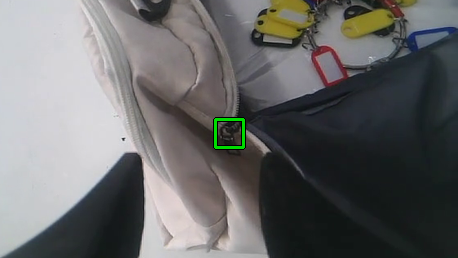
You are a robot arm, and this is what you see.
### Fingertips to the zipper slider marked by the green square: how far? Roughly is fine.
16 cm

